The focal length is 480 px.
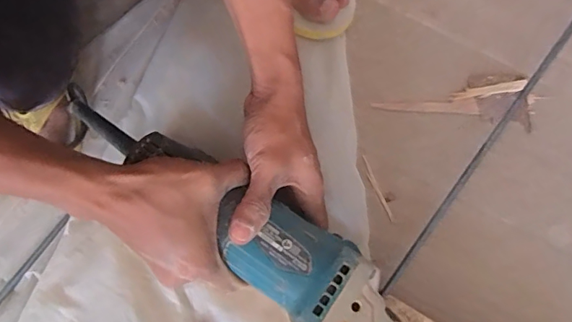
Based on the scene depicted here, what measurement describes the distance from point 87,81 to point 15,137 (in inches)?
6.72

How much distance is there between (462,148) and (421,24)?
133mm

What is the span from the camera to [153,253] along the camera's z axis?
1.044ft

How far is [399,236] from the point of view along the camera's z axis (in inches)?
17.79

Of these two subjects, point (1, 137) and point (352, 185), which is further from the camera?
point (352, 185)

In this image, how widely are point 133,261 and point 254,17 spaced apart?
0.241m

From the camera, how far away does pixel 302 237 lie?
33.7 cm

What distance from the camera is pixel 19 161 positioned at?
0.291m

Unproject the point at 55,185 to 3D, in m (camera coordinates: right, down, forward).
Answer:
(-0.147, 0.016, 0.301)

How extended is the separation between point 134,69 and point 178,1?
82 mm

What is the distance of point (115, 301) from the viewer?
41.4 cm

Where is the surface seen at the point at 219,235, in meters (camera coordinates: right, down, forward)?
(-0.046, 0.052, 0.336)

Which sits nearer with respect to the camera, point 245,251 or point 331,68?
point 245,251

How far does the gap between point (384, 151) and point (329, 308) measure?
0.639ft

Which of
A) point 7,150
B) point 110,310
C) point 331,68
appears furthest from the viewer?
point 331,68

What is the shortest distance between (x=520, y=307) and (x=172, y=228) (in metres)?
0.332

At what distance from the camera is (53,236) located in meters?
0.429

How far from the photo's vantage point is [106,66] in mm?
465

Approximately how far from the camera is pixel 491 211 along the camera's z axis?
467 mm

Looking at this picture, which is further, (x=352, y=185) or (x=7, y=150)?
(x=352, y=185)

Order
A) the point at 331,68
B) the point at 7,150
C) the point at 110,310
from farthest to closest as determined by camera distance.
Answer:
the point at 331,68
the point at 110,310
the point at 7,150

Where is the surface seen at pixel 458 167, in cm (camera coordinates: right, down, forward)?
(16.4, 0.6, 46.7)

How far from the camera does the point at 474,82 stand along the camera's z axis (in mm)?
486
